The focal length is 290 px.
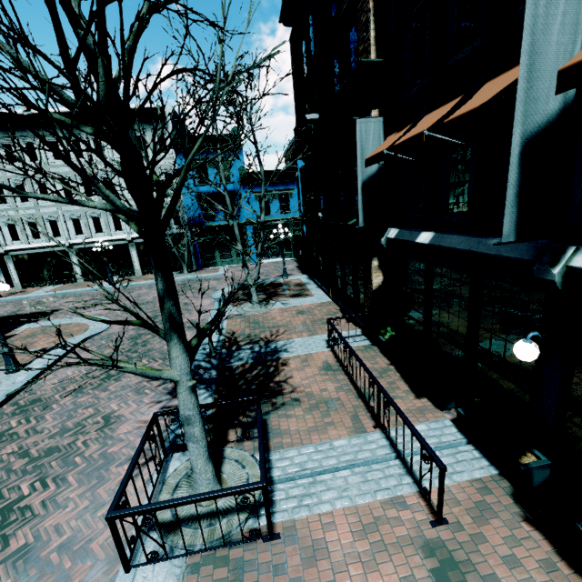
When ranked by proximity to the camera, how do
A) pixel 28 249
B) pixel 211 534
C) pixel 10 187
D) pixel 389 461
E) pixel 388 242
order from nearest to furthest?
pixel 10 187
pixel 211 534
pixel 389 461
pixel 388 242
pixel 28 249

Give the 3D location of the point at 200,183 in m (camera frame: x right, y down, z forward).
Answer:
(-7.85, -9.35, 25.25)

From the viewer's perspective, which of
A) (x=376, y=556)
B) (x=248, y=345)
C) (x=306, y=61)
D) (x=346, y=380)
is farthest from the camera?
(x=306, y=61)

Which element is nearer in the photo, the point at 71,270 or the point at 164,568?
the point at 164,568

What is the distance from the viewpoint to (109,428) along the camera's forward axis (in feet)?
23.1

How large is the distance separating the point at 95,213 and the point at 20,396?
2058cm

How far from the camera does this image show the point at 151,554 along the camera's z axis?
397 cm

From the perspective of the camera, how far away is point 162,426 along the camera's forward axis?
6.94 metres

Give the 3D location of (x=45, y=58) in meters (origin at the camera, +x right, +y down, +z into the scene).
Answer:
(-1.79, -1.69, 2.11)

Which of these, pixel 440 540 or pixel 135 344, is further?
pixel 135 344

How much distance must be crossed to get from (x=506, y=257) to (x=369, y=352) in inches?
208

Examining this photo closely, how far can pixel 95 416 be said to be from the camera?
7.54m

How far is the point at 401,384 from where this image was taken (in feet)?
24.6

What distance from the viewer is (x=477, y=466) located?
5.03 m

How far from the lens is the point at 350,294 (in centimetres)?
1276

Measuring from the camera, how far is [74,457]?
6.25 metres

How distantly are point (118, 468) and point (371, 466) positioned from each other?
16.3ft

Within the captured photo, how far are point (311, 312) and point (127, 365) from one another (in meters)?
9.86

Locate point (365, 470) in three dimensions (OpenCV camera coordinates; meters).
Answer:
(1.31, 3.18, 5.15)

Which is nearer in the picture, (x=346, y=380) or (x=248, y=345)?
(x=346, y=380)

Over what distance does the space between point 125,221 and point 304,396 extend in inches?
219

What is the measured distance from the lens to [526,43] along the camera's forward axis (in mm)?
3234

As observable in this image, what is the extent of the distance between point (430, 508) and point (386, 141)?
7.92 metres
